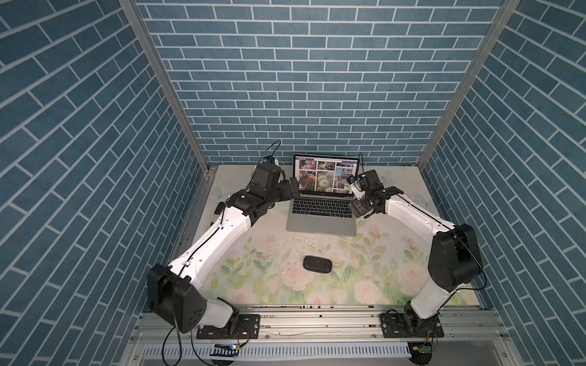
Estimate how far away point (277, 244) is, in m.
0.945
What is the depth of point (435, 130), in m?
1.085
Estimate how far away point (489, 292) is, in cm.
81.6
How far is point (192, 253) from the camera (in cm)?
44.1
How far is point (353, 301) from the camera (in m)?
0.812
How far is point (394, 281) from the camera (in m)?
0.855
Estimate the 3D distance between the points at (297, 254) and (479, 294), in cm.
71.7
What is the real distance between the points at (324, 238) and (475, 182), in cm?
62.7
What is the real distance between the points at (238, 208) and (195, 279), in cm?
17.1
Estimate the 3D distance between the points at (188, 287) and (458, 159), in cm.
108.2
